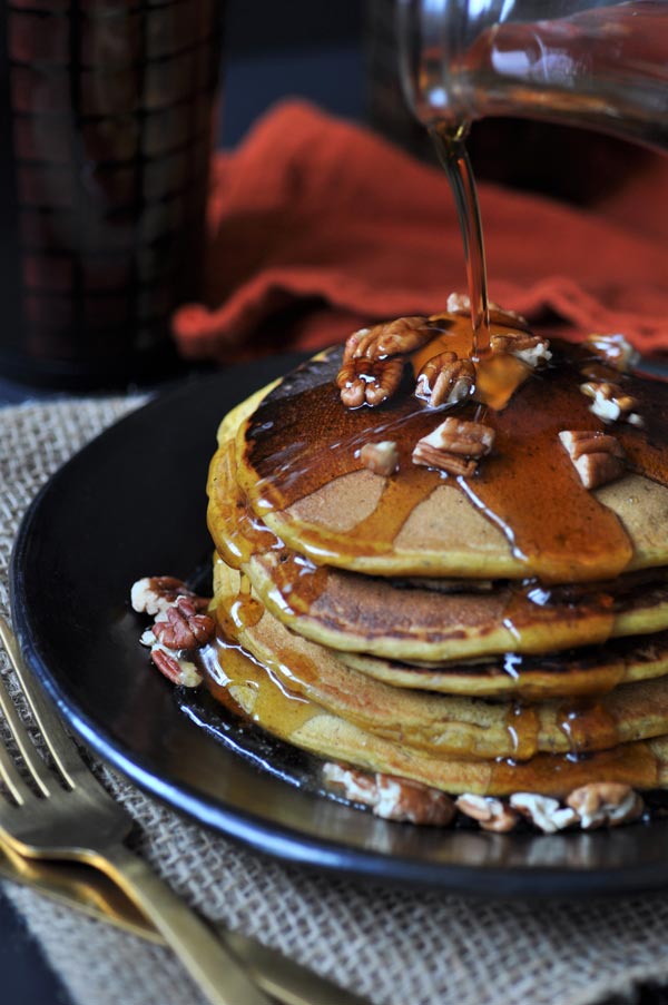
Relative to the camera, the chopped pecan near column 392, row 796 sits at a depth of 353mm.
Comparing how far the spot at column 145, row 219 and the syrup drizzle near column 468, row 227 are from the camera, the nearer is the syrup drizzle near column 468, row 227.
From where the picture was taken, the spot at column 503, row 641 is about 356mm away.
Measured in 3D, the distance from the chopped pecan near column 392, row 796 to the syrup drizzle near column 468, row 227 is 123mm.
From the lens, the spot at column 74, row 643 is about 382mm away.
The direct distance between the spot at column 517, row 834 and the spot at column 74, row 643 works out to 95mm.
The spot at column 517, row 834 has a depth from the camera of 352mm.
